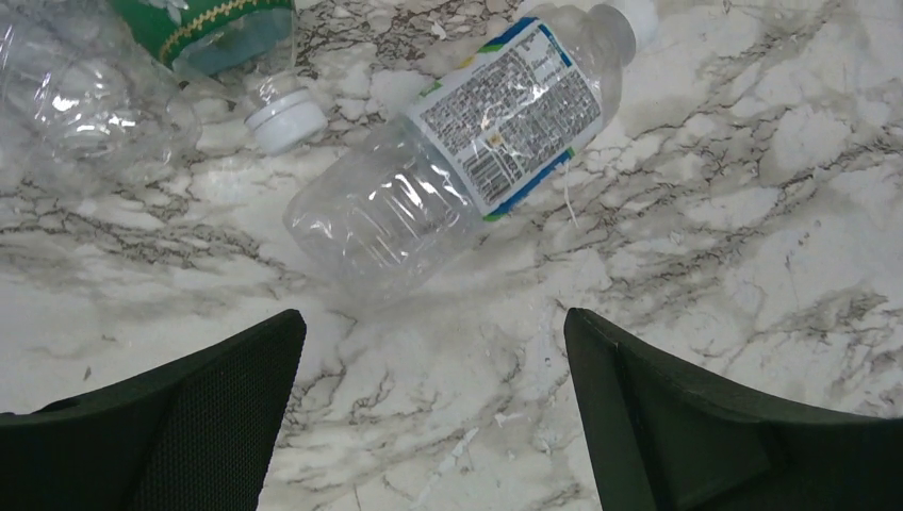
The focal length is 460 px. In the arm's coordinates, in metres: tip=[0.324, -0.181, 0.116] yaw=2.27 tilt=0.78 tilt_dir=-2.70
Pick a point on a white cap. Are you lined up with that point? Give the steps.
White cap: pixel (290, 119)
Going straight down, the gripper lands at: (391, 271)
Offset right in the picture ≈ -0.046 m
Offset up in the picture ≈ 0.070 m
Picture right, in the arm's axes = (cos(yaw), sin(yaw)) = (cos(2.27), sin(2.27)) = (-0.644, 0.765)
Picture up, in the arm's axes = (-sin(yaw), cos(yaw)) = (-0.765, -0.644)
Move = offset right × picture right + offset up × picture up = -0.046 × (-0.644, 0.765) + 0.070 × (-0.765, -0.644) = (-0.024, -0.080) m
Target = tip + move = (0.324, -0.181) + (-0.024, -0.080) = (0.300, -0.261) m
Length of the move = √((-0.024)² + (-0.080)²) = 0.084 m
Lined up (within 0.02 m)? 0.084 ≥ 0.02, so no
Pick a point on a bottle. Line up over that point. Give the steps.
Bottle: pixel (396, 208)
Going straight down, the gripper lands at: (391, 271)
Offset right in the picture ≈ -0.005 m
Offset up in the picture ≈ 0.034 m
Picture right, in the arm's axes = (cos(yaw), sin(yaw)) = (cos(2.27), sin(2.27)) = (-0.644, 0.765)
Picture up, in the arm's axes = (-sin(yaw), cos(yaw)) = (-0.765, -0.644)
Move = offset right × picture right + offset up × picture up = -0.005 × (-0.644, 0.765) + 0.034 × (-0.765, -0.644) = (-0.023, -0.026) m
Target = tip + move = (0.324, -0.181) + (-0.023, -0.026) = (0.301, -0.207) m
Length of the move = √((-0.023)² + (-0.026)²) = 0.035 m
Already lined up (within 0.02 m)? 0.035 ≥ 0.02, so no
